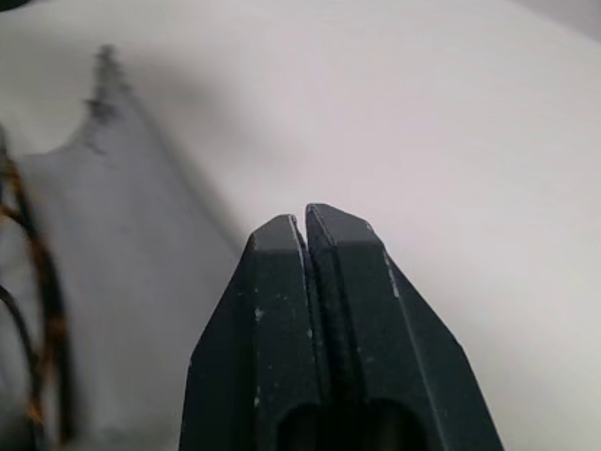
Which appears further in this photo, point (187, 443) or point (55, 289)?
point (55, 289)

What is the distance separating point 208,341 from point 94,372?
0.415 ft

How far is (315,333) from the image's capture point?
70 mm

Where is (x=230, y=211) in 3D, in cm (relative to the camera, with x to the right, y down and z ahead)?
(-2.8, -0.5, 22.6)

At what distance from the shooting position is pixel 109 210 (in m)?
0.219

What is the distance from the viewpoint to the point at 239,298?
72 mm

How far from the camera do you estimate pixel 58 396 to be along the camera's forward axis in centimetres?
16.7

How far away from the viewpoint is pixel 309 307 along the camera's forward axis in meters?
0.072

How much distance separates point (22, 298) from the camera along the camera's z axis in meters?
0.182

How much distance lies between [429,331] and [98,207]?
17.8cm

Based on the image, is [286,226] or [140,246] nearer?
[286,226]

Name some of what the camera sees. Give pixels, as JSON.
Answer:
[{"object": "glasses", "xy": [6, 288]}]

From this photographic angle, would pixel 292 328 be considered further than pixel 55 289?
No

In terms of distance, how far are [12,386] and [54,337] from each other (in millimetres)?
25

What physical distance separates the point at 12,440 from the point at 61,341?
38 mm

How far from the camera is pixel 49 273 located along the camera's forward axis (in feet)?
0.640

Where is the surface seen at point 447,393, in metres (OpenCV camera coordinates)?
(0.015, 0.018, 0.063)

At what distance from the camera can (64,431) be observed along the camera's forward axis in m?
0.161
